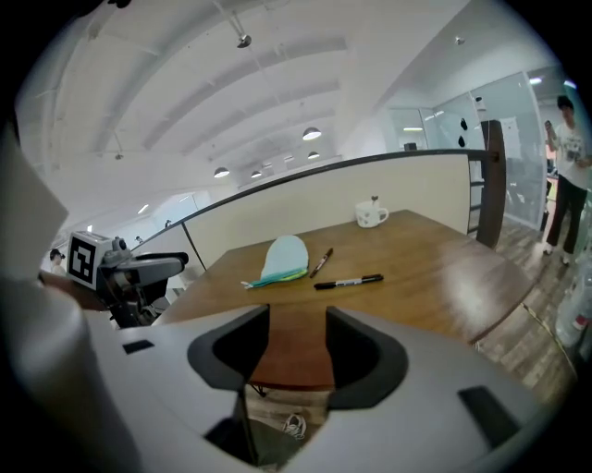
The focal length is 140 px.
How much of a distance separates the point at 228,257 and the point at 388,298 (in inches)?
26.86

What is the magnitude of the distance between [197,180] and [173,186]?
94.1 centimetres

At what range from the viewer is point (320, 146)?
14.989 feet

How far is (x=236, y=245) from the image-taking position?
75.6cm

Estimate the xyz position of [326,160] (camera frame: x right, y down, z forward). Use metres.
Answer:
(1.055, -2.879, 4.750)

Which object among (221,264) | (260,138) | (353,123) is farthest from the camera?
(260,138)

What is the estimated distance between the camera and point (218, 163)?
172.12 inches

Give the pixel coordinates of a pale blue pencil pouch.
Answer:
(280, 258)

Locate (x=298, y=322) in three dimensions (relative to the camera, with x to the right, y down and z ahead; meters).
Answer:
(-0.001, 0.154, 0.228)

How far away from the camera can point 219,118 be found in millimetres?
2664

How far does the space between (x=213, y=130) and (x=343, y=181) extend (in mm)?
4457

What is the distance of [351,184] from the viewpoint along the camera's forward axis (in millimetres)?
582

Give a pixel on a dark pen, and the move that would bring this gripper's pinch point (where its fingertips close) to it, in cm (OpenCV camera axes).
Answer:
(322, 261), offset (7.4, 1.7, 28.0)

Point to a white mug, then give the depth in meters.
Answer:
(372,214), 0.489 meters

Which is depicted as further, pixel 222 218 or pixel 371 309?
pixel 222 218

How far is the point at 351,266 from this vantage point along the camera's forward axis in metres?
0.337

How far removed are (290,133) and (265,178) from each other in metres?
1.966

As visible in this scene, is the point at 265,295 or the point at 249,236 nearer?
the point at 265,295

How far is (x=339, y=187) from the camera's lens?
593mm

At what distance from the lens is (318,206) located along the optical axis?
0.633 m
